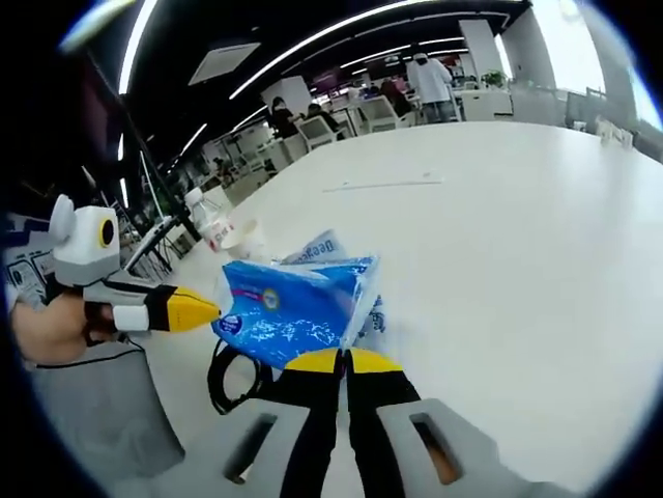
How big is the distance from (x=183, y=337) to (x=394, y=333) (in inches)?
14.01

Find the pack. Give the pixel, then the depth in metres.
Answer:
(290, 306), 0.157 metres

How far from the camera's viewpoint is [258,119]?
187.65 inches

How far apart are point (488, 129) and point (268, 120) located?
18.733 ft

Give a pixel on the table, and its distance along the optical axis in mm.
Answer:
(497, 208), 258 mm

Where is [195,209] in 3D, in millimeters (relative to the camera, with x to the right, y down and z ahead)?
(-244, -73, 303)

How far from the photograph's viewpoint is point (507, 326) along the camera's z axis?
0.146 m

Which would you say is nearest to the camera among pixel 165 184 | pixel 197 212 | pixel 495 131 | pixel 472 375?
pixel 472 375

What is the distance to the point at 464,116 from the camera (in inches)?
80.00

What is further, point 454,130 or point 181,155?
point 181,155

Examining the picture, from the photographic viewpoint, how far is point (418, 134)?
0.681 m

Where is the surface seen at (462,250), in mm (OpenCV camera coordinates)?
(145, -3, 232)

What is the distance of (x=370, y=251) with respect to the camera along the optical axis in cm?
29.5

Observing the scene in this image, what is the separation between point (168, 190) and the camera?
59.5 centimetres

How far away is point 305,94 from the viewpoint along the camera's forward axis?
456.7 cm

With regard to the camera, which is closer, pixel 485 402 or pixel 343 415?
pixel 485 402

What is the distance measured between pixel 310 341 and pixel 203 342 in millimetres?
248

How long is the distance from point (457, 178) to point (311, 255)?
0.304 meters

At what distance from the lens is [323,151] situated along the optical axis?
949mm
